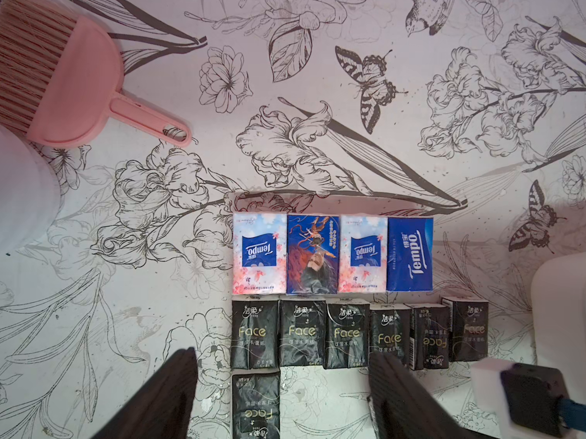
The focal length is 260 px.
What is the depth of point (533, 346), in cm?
32.3
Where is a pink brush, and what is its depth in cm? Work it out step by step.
Pixel: (47, 74)
Endpoints: (61, 148), (111, 39)
Apparent size = √((111 - 61)² + (148 - 39)²) = 120 px
Physical size ≈ 10.9 cm
Depth = focal length · physical size / apparent size = 260 · 10.9 / 120 = 23.6 cm
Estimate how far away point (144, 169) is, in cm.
26.2
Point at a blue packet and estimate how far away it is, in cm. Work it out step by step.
Pixel: (409, 231)
Endpoints: (388, 254), (431, 254)
Apparent size = 431 - 388 = 43 px
Physical size ≈ 4.7 cm
Depth = focal length · physical size / apparent size = 260 · 4.7 / 43 = 28.4 cm
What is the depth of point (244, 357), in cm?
25.2
